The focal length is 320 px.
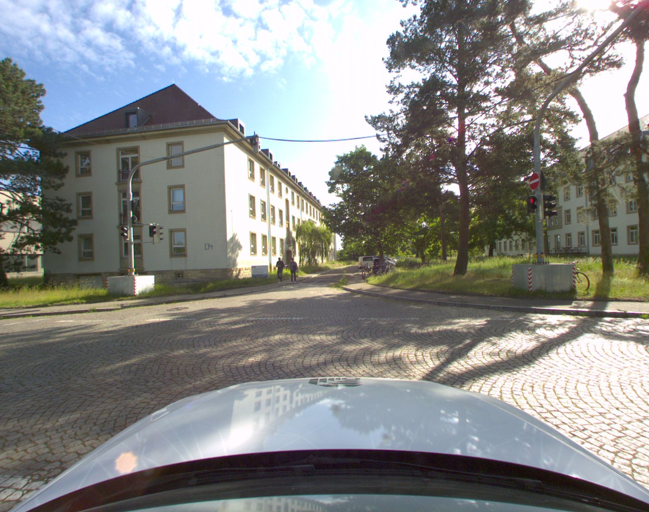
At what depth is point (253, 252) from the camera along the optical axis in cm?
3025

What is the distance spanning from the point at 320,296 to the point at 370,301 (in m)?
2.65

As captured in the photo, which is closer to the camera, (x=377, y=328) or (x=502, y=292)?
(x=377, y=328)

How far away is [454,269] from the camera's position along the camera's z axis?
61.8 ft

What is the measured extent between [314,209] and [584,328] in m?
54.9

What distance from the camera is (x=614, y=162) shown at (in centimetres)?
1159

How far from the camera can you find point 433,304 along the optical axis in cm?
1051

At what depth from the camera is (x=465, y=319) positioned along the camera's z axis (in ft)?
24.2

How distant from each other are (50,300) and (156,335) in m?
10.8

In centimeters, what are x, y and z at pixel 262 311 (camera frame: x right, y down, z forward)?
(-189, 166, 969)

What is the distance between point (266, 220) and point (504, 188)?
2243cm

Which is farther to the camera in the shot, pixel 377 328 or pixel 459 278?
pixel 459 278

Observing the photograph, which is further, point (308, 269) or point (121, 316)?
point (308, 269)

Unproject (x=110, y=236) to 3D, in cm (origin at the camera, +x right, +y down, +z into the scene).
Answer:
(-1747, -159, 2624)

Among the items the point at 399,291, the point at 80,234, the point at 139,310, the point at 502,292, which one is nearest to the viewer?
the point at 502,292

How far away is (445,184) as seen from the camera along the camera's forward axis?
47.6 feet

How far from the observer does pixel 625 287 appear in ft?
33.3

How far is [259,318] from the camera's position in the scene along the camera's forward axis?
27.6ft

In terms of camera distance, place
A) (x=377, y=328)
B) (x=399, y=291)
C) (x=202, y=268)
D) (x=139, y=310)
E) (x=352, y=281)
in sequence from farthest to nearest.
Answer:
(x=202, y=268)
(x=352, y=281)
(x=399, y=291)
(x=139, y=310)
(x=377, y=328)

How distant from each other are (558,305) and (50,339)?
12.4 meters

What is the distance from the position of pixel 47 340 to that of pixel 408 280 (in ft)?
44.9

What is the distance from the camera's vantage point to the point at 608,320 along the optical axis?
23.0 ft

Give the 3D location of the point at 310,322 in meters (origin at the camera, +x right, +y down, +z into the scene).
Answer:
(-0.31, 1.56, 7.48)
